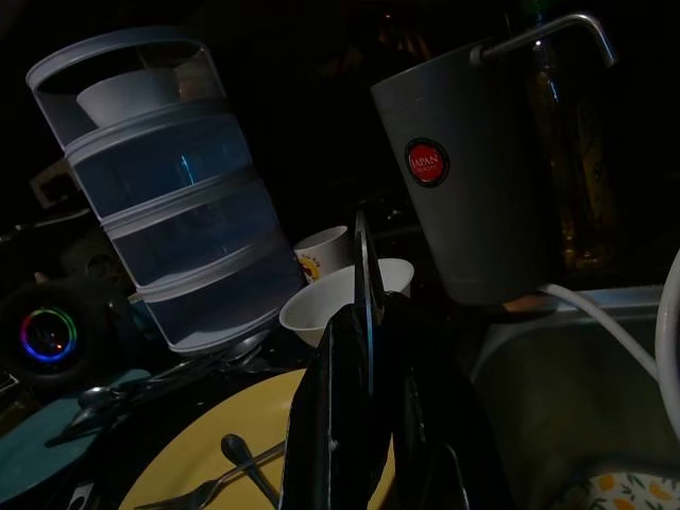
Seen from the camera, point <383, 37> lies at a depth of five hundred thirty-nine millimetres.
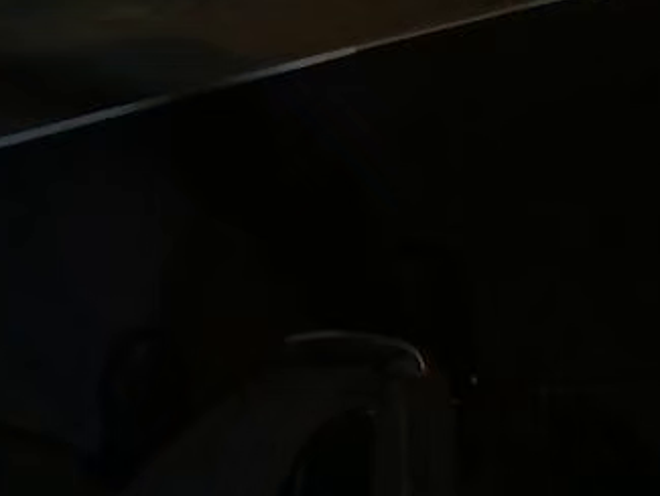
Seen from the camera, point <88, 131> lies at a depth of six hundred fifty-four millimetres.
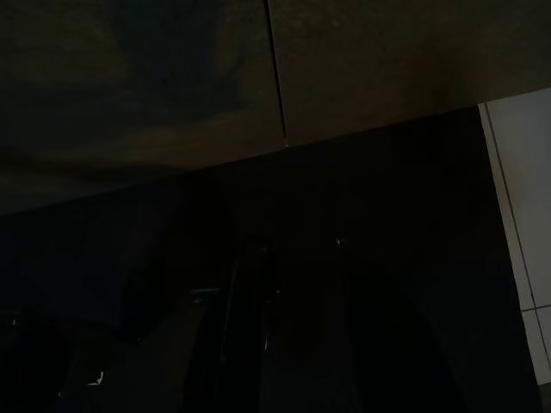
Seen from the camera, point <262, 14> lies at a depth of one hundred ninety-one millimetres.
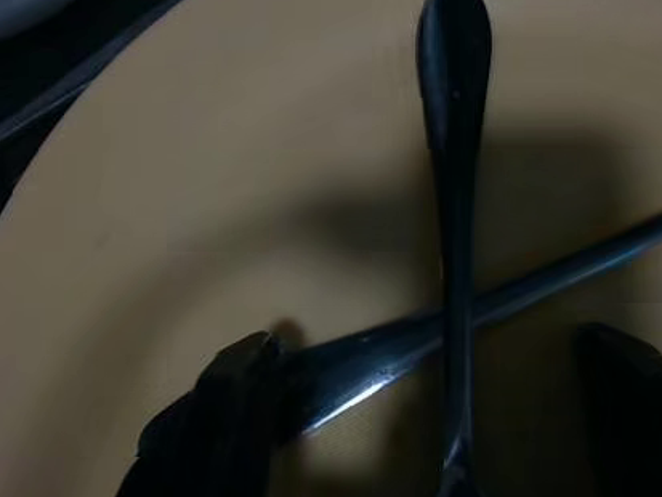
Seen from the camera, point <130, 137> lies at a depth of one hundred thirty-six millimetres.
